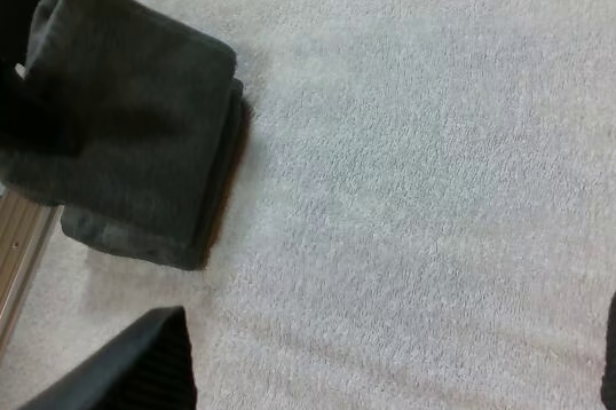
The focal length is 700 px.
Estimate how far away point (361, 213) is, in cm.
48.9
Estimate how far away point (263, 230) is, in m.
0.528
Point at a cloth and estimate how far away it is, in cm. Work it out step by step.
Location: (145, 92)
Opposite edges: (87, 208), (153, 12)
Span in pixels = sqrt((153 - 87)^2 + (208 - 12)^2) = 207 px
Real span ≈ 14.4 cm
Depth = focal length * real span / span in pixels = 700 * 14.4 / 207 = 48.7 cm
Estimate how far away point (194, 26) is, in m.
0.665
